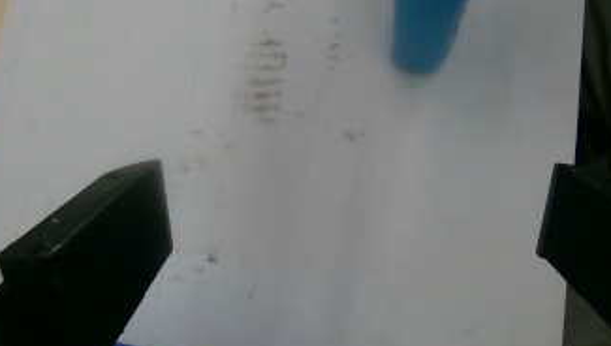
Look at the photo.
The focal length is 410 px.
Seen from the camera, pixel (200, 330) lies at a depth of 32 cm.
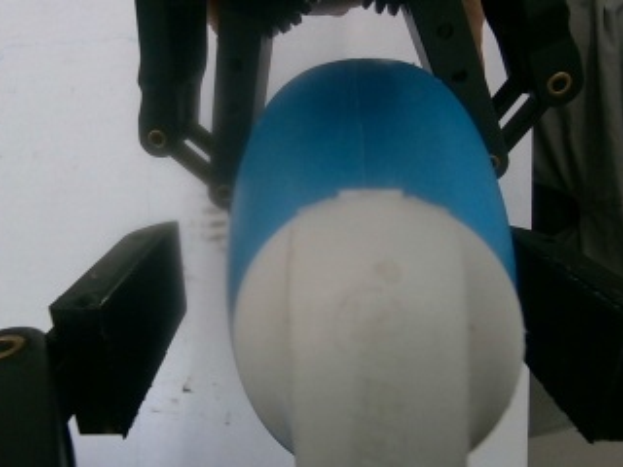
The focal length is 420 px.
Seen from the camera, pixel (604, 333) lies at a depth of 7 cm.
